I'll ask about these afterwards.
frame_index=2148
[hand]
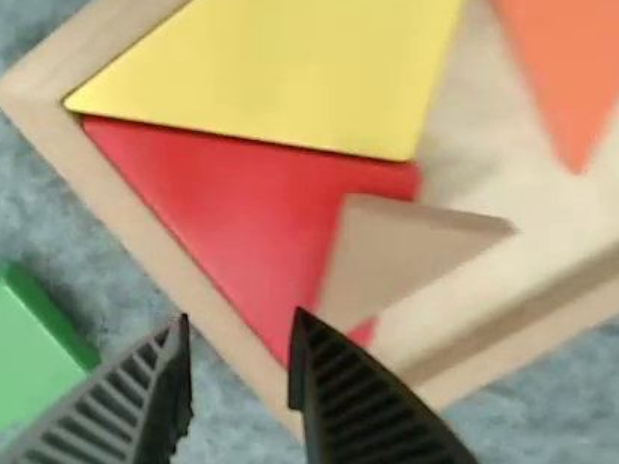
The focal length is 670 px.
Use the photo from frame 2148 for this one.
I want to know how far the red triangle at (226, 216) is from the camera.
The camera is 145 millimeters from the red triangle at (226, 216).
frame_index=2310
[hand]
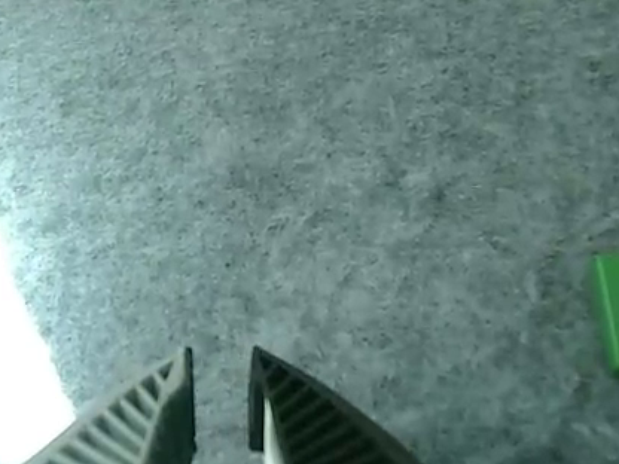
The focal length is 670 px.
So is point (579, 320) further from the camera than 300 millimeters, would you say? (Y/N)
N
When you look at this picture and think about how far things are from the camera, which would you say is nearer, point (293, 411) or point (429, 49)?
Looks like point (293, 411).
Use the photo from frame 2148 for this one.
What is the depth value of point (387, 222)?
Looks like 143 millimeters.
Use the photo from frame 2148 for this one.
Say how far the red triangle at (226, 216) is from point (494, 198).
Straight line: 60 millimeters.
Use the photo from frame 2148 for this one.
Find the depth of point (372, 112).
About 136 millimeters from the camera.
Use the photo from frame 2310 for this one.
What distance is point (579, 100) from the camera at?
227 millimeters from the camera.
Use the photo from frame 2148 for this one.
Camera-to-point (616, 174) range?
Looks like 155 millimeters.
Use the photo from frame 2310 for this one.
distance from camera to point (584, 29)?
It's roughly 243 millimeters from the lens.
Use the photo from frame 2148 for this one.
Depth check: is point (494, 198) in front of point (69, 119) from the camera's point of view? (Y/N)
N
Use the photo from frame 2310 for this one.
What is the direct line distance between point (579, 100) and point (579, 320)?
Close to 78 millimeters.
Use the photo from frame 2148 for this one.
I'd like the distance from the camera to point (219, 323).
Close to 159 millimeters.
